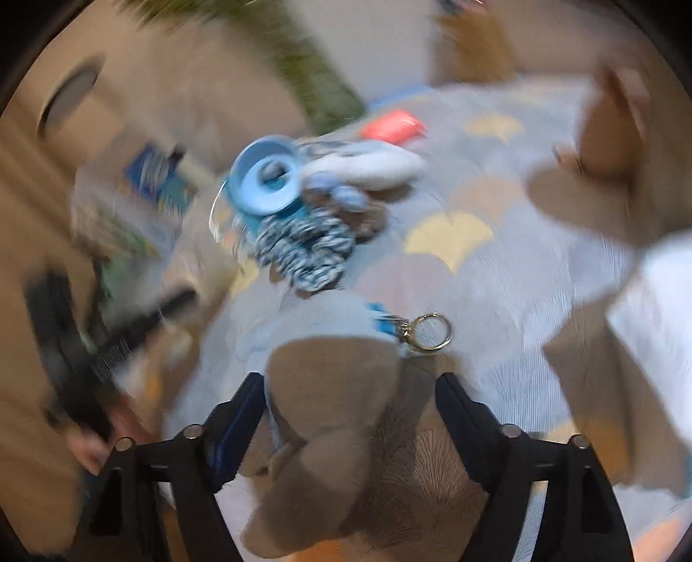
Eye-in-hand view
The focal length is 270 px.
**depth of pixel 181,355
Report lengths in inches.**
approx. 10 inches

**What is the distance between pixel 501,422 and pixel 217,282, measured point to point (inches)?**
approx. 11 inches

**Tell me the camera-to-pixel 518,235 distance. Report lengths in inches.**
approx. 5 inches

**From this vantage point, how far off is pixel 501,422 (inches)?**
approx. 4 inches

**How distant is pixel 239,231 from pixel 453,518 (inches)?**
approx. 11 inches

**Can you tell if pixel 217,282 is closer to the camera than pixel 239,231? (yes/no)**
no

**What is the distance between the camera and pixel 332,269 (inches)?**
approx. 7 inches

